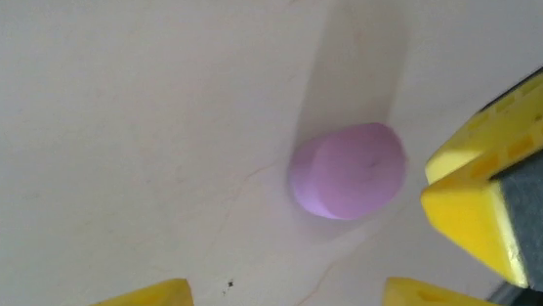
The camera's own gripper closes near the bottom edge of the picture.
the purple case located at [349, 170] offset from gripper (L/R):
29 mm to the right.
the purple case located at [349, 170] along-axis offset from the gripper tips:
88 mm.
